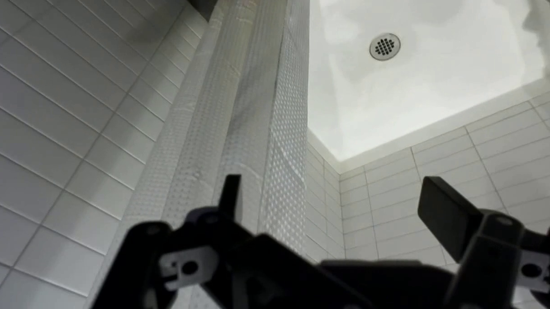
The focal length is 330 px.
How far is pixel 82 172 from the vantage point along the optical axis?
592mm

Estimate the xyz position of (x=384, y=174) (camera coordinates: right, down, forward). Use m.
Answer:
(0.397, 0.071, 1.206)

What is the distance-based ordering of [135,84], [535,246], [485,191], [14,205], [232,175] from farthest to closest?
[485,191] → [135,84] → [14,205] → [232,175] → [535,246]

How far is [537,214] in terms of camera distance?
0.939 metres

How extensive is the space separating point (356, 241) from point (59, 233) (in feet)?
2.912

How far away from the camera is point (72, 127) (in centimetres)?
60.2

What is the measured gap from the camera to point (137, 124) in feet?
2.340

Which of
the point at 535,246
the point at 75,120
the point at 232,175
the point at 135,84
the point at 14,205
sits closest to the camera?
the point at 535,246

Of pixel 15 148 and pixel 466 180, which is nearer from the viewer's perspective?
pixel 15 148

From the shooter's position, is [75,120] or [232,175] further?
[75,120]

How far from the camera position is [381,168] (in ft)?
4.018

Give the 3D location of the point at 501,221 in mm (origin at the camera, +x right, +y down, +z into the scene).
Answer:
(79, 23, 117)

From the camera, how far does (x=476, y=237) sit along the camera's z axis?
0.331 feet

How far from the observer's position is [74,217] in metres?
0.560

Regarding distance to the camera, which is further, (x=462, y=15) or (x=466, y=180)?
(x=466, y=180)

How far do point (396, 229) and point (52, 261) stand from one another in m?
0.941

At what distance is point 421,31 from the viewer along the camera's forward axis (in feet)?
2.952

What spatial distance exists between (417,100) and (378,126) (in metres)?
0.151

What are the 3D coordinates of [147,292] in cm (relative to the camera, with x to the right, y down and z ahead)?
(-3.2, 3.5, 8.4)

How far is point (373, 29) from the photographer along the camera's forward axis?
0.906 m

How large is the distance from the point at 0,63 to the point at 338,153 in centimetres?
101.2

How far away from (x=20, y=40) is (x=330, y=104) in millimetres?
817

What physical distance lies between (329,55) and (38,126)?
0.739 meters
